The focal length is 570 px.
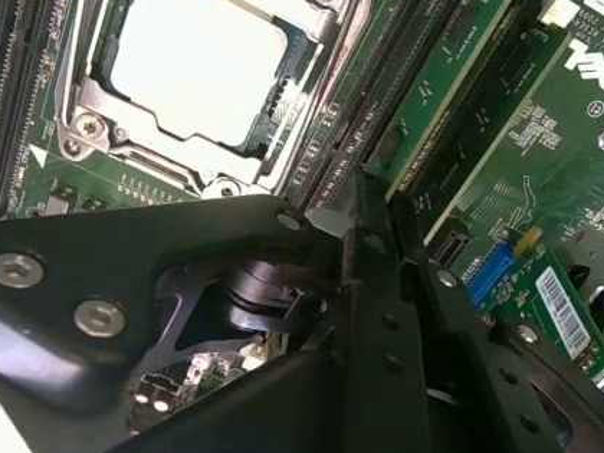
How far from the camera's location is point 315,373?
3.40 inches

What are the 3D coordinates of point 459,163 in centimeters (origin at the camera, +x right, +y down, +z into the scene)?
(4.5, -1.8, 16.1)

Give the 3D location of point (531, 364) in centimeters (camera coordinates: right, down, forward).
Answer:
(4.6, 2.8, 11.1)

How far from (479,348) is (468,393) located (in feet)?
0.035

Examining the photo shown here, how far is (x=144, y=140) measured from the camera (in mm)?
179

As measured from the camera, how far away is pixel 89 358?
0.227 ft

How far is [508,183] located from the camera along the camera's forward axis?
0.179 m

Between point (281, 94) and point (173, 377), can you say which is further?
point (173, 377)

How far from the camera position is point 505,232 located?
0.614 feet

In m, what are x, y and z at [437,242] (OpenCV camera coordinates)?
(0.045, 0.005, 0.186)

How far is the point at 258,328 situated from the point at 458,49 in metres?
0.092

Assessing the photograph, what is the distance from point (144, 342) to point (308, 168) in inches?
4.51

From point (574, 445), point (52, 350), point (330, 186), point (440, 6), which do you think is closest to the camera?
point (52, 350)

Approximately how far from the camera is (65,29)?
0.560ft

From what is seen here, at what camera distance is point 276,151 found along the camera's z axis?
0.586ft

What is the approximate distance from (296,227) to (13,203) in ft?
0.412

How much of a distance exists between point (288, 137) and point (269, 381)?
10.7 centimetres

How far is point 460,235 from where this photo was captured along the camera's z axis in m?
0.182

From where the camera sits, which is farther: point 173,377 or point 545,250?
point 173,377

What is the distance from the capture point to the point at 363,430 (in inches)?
2.74

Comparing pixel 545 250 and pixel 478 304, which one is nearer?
pixel 545 250

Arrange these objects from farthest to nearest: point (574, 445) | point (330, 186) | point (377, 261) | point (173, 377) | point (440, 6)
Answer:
point (173, 377) → point (330, 186) → point (440, 6) → point (377, 261) → point (574, 445)

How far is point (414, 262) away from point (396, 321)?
3.8cm
